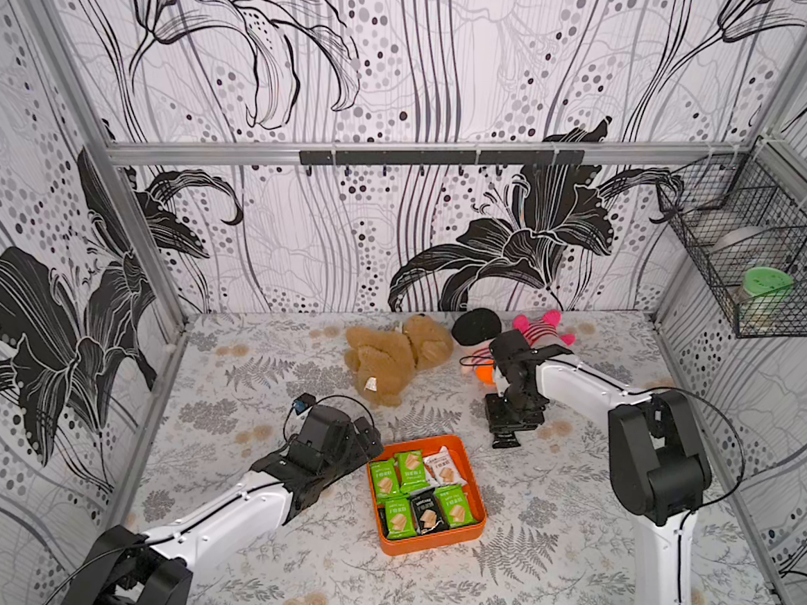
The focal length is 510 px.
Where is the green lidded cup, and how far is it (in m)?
(762, 309), 0.833 m
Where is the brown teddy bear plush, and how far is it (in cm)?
(386, 363), 101.3 cm
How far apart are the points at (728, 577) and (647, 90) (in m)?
0.837
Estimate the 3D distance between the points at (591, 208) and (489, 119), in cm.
30.4
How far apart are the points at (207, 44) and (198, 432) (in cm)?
69.8
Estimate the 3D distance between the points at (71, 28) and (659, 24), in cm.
92.2
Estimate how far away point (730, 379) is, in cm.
103.5
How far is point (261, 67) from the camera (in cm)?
84.0
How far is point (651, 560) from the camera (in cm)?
60.6
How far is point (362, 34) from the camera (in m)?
0.804
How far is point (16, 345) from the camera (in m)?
0.746
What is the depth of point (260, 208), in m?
1.046
